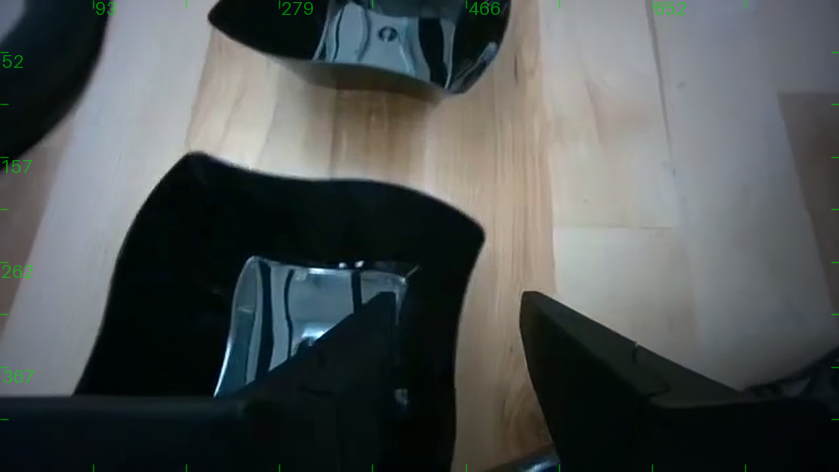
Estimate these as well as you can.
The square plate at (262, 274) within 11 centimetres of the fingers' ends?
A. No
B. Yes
B
